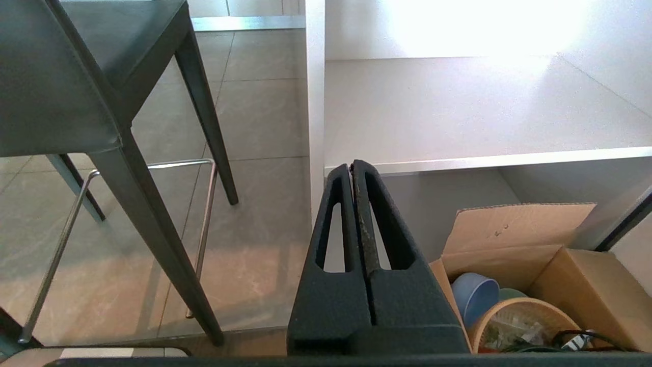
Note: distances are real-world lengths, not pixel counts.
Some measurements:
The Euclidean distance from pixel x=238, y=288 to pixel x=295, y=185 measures 37.9 cm.
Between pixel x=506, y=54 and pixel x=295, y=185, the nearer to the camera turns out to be pixel x=506, y=54.
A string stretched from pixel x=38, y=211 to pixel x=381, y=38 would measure 107.8 cm.
